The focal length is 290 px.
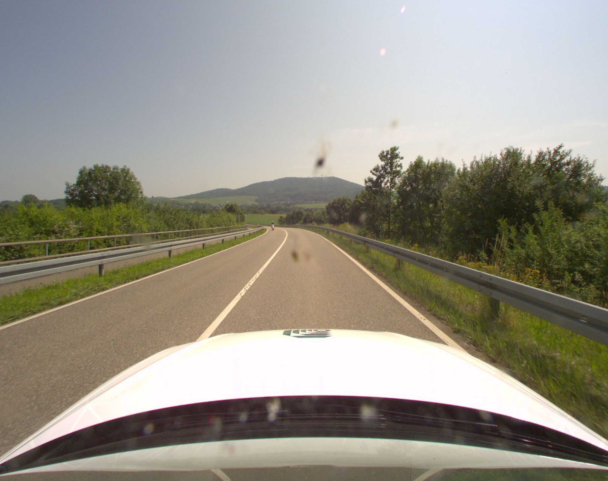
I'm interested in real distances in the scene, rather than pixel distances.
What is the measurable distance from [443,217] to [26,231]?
1586cm

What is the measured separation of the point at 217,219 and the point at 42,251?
2888 cm

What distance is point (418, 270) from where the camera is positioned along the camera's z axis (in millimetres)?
7864

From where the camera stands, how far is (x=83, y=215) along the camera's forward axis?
51.5 ft

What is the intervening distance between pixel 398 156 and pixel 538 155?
10623 millimetres

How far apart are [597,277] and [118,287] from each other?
9854 mm

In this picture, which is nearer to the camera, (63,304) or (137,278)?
(63,304)

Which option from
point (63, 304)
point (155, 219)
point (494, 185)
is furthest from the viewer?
point (155, 219)

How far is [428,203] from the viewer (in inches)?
679

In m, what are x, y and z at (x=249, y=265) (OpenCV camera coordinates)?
(-1.87, 0.82, 10.07)

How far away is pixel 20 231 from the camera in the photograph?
10543 millimetres

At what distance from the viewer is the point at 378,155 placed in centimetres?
1934

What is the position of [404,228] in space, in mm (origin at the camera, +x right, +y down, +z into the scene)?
(6136, -762, 17752)

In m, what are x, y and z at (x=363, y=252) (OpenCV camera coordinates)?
(2.35, 0.46, 11.58)

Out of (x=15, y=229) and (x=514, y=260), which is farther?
(x=15, y=229)

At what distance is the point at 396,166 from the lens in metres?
20.1

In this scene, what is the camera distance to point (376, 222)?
20.7 metres

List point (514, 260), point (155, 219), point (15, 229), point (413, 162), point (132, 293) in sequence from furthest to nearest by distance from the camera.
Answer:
point (155, 219)
point (413, 162)
point (15, 229)
point (514, 260)
point (132, 293)

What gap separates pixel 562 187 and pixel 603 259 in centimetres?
461

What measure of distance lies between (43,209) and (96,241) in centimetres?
340

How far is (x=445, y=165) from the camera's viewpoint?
17576 millimetres

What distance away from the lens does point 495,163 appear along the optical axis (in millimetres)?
9519

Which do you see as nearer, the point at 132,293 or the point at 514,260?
the point at 132,293
